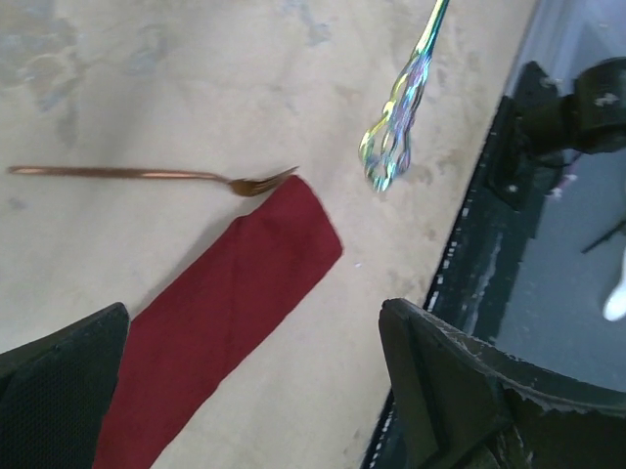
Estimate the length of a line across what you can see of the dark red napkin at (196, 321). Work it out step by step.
Real size: about 8.1 cm
Endpoints: (163, 292), (240, 361)
Apparent size = sqrt((240 - 163)^2 + (361 - 292)^2) = 103 px
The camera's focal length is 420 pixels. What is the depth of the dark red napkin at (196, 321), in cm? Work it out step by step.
Distance from the camera = focal length * real size / apparent size = 420 * 8.1 / 103 = 33.0 cm
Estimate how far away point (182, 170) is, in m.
0.337
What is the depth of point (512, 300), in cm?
51.0
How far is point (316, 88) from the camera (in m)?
0.400
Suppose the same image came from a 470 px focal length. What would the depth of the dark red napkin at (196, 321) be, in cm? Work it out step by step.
Distance from the camera = focal length * real size / apparent size = 470 * 8.1 / 103 = 37.0 cm
